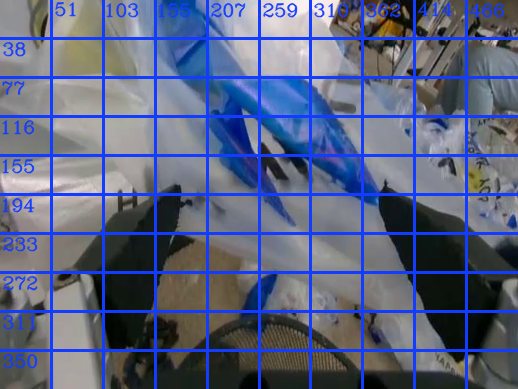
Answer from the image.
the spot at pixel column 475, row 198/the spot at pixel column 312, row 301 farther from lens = the spot at pixel column 475, row 198
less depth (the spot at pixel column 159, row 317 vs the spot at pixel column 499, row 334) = the spot at pixel column 499, row 334
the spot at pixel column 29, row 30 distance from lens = 179 mm
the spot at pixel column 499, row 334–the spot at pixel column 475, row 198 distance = 929 mm
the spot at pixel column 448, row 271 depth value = 81 mm
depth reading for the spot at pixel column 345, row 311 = 651 mm
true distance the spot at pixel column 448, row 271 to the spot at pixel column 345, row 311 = 624 mm
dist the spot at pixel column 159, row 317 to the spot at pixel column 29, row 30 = 393 mm
